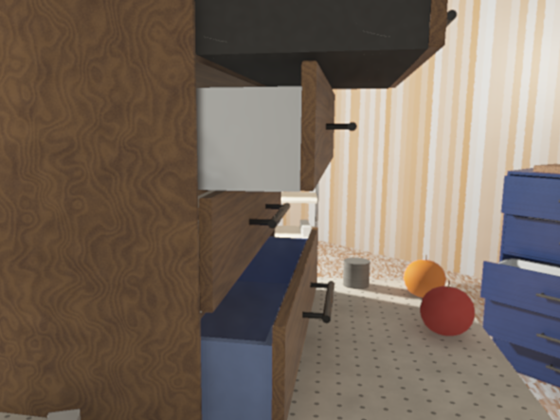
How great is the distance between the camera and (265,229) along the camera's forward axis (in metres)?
0.755

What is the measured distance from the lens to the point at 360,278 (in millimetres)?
929

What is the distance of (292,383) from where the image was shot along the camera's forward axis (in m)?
0.539

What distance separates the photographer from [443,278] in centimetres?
87.3

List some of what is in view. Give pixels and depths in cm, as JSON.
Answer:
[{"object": "cylinder", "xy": [356, 273], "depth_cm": 92.8}]

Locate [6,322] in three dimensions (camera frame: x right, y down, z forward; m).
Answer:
(-0.272, 0.112, 0.491)

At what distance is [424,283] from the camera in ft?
2.832

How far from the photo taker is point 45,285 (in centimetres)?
47.8

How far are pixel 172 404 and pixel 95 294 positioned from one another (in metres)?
0.128

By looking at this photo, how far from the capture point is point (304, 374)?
610 mm

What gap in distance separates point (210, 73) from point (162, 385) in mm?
317

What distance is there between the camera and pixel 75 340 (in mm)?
483

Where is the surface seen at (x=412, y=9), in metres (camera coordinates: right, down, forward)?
(0.102, -0.155, 0.406)

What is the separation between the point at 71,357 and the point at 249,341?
0.177 meters
